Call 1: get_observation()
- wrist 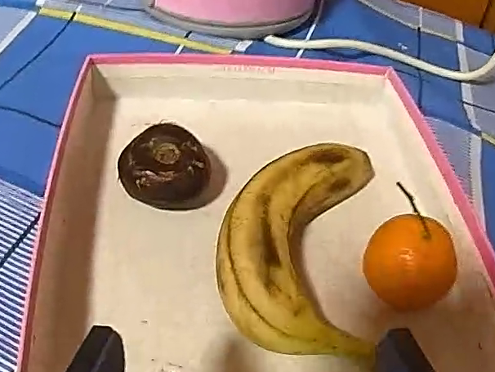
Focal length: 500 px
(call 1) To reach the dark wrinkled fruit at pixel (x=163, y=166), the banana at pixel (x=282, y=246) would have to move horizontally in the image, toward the left.
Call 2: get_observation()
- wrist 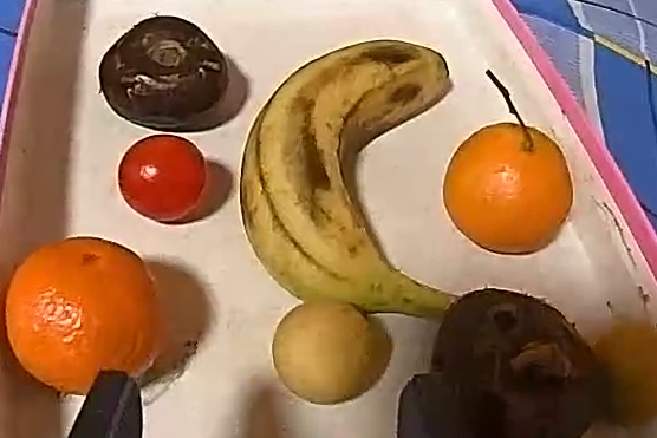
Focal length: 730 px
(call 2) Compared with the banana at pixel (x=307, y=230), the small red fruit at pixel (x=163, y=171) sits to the left in the photo.
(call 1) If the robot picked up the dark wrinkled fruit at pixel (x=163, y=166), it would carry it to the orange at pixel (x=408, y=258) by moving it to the right in the frame.
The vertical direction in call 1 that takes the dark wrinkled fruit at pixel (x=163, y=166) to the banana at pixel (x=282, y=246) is down.
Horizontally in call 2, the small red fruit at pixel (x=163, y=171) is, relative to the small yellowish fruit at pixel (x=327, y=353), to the left.
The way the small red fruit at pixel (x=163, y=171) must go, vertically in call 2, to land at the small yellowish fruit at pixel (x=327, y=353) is down.
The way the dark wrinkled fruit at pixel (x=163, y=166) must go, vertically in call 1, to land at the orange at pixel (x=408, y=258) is down.
